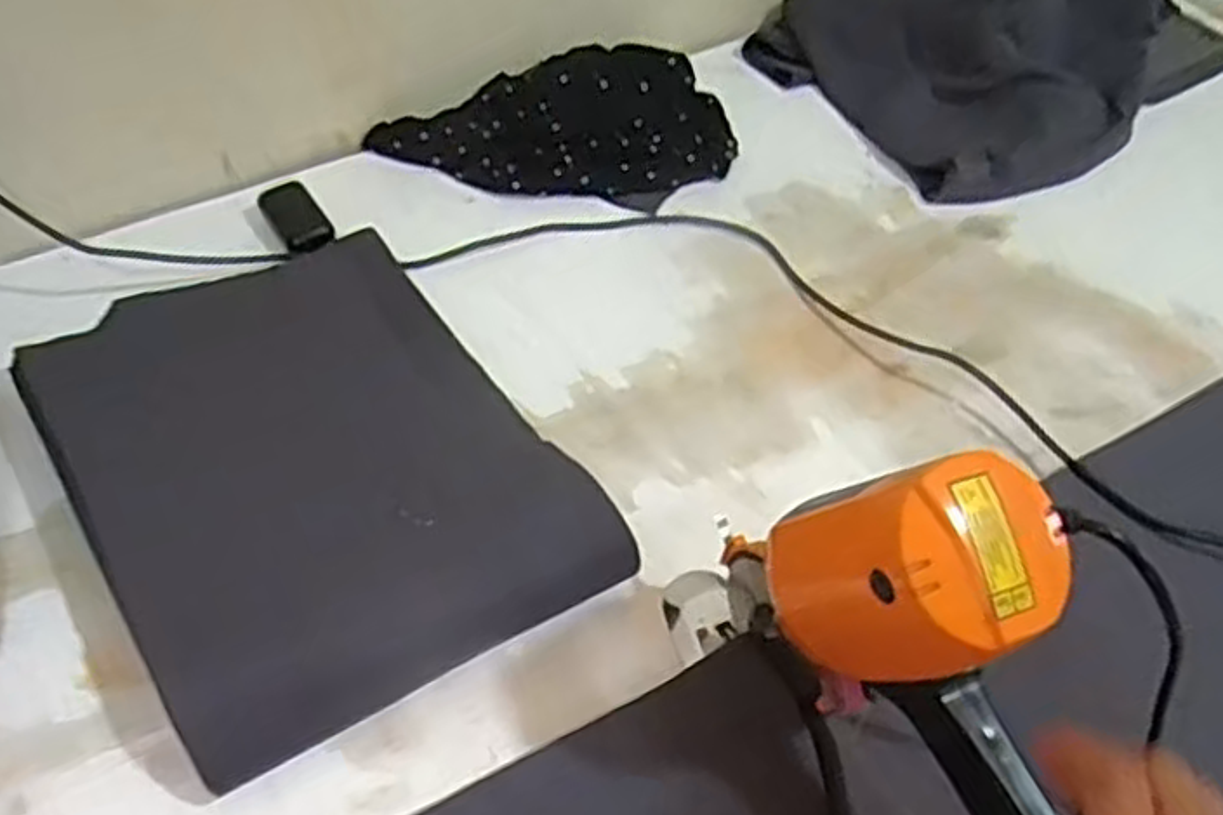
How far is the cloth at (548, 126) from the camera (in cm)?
93.6
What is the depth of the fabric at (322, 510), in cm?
70.3
